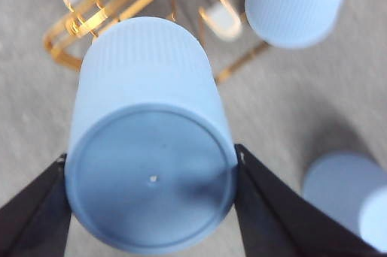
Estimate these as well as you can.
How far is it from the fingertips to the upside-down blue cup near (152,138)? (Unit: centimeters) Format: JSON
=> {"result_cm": 2.2}
